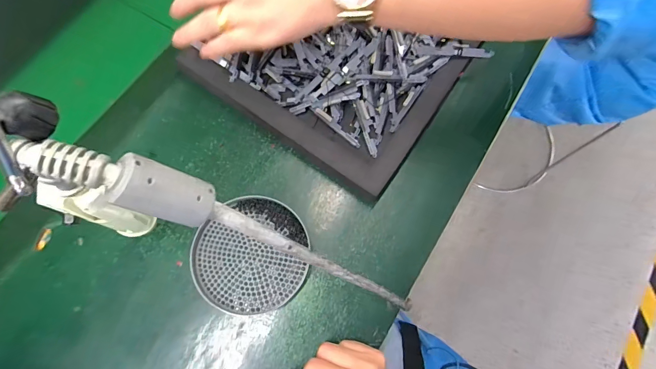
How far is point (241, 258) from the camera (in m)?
0.339
